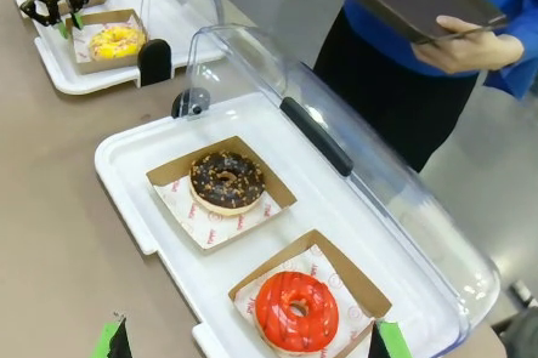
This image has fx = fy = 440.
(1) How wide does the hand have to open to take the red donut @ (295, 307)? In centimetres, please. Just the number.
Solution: 8.9
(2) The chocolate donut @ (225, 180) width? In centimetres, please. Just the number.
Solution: 9.0
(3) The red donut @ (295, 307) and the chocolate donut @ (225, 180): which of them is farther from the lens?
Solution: chocolate donut
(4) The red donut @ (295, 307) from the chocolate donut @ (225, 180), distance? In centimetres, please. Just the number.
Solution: 18.1
